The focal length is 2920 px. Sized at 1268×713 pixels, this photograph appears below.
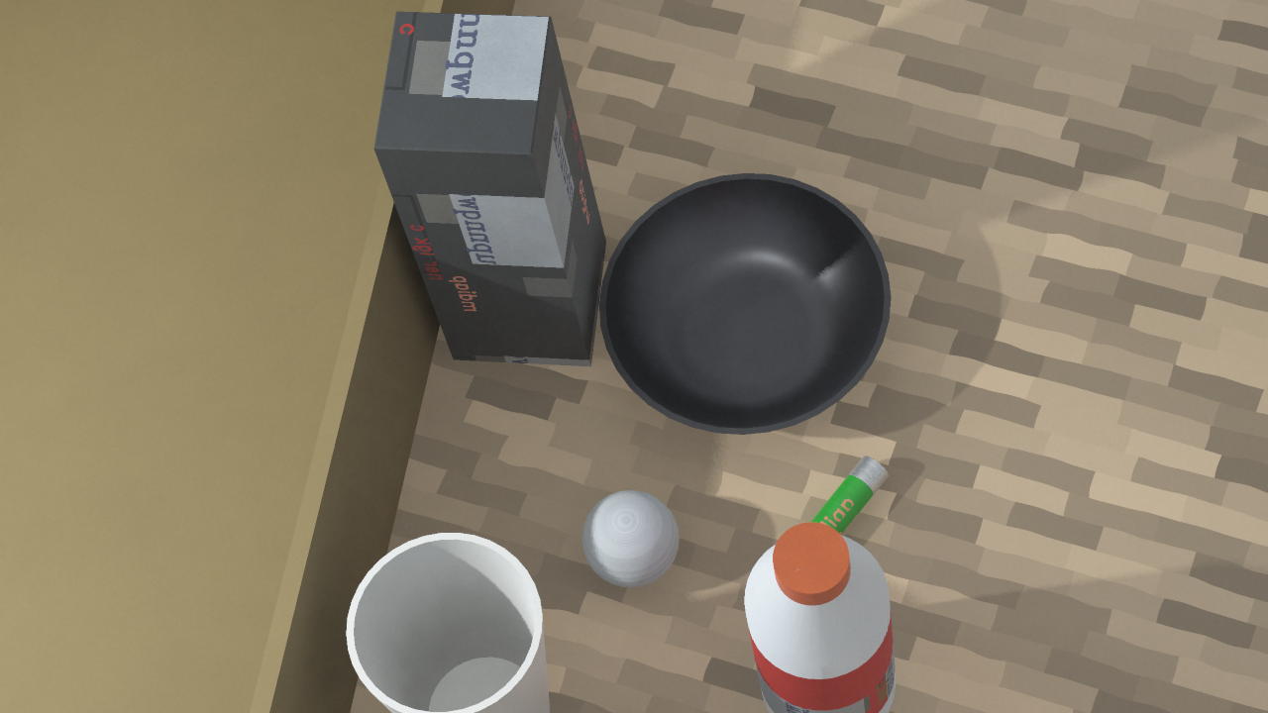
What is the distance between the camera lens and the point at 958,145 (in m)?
1.376

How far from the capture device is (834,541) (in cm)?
113.8

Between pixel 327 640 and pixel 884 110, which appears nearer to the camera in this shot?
pixel 327 640

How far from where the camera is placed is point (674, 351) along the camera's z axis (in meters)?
1.340

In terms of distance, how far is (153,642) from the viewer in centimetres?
130.7

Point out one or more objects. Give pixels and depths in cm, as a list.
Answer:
- cup [450, 629]: 125.8 cm
- ball [630, 539]: 126.3 cm

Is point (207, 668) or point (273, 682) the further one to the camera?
point (207, 668)

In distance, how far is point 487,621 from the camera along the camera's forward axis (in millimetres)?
1254

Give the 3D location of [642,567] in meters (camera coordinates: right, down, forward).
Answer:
(0.004, 0.092, 1.267)

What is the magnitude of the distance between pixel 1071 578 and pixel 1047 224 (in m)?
0.176

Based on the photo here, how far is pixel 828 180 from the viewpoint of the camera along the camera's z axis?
137.5 centimetres

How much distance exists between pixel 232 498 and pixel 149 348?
9.1cm

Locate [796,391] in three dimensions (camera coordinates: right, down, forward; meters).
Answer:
(0.074, 0.016, 1.322)

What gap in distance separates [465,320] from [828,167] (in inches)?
7.64

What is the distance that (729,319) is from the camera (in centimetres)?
134.5

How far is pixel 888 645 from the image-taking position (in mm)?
1197

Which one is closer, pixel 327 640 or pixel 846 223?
pixel 327 640

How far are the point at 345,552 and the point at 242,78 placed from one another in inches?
11.64
